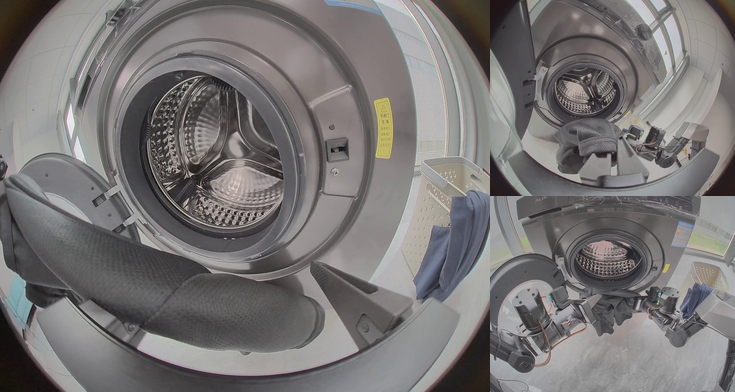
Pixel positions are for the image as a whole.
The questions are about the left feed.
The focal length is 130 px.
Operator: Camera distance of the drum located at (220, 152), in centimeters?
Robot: Approx. 43.4 cm
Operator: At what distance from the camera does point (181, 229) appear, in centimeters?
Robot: Approx. 28.6 cm
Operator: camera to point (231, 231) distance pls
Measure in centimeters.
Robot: Approx. 28.7 cm
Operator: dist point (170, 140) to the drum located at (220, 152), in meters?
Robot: Approx. 0.198 m
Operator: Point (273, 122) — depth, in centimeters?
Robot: Approx. 10.5 cm
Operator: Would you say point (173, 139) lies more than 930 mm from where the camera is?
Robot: Nope
